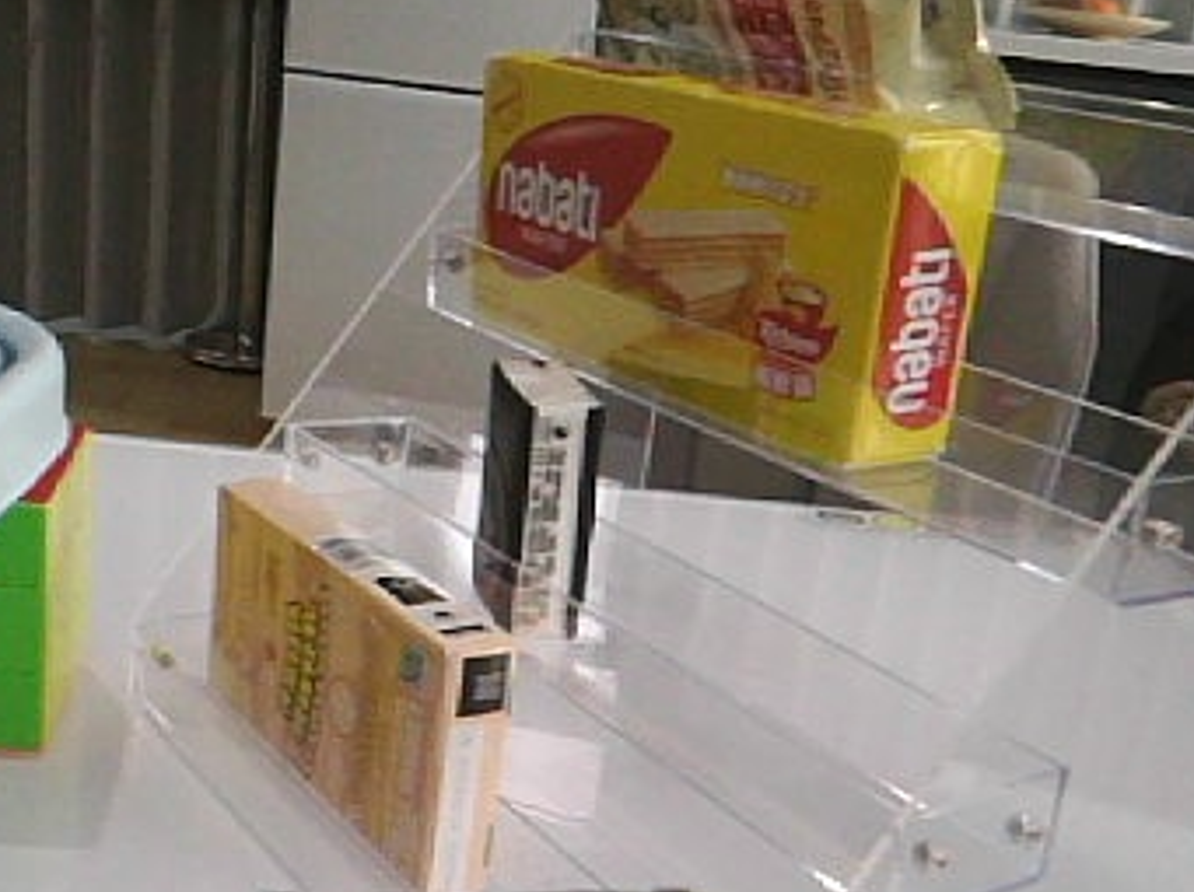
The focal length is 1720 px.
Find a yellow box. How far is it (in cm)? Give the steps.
Pixel: (754, 253)
Edges: (693, 407), (749, 90)
Span in the image = sqrt((749 - 693)**2 + (407 - 90)**2) = 322 px
Real span ~ 9.2 cm
Depth = focal length * real span / span in the image = 1720 * 9.2 / 322 = 49.1 cm
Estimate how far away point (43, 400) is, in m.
0.336
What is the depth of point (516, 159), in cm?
57.4
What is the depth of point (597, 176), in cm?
53.8
